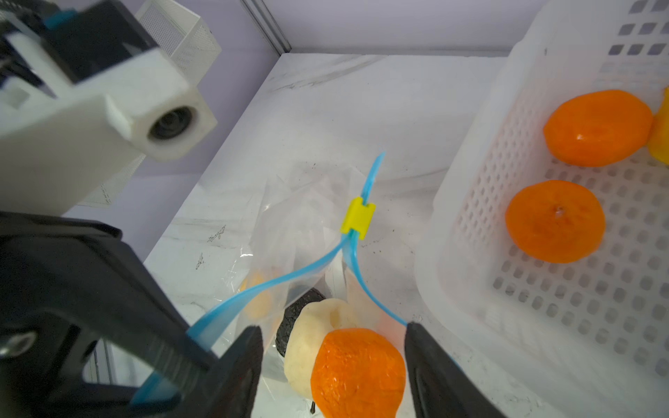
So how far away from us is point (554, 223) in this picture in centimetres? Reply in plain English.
That's 17.6 centimeters.

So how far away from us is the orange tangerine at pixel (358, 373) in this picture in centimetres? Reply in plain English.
That's 14.9 centimeters.

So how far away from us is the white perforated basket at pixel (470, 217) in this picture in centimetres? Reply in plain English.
That's 17.9 centimeters.

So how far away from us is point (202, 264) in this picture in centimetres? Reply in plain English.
That's 42.6 centimeters.

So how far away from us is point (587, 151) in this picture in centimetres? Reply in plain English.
That's 18.7 centimeters.

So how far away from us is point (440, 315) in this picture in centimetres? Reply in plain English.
That's 14.0 centimeters.

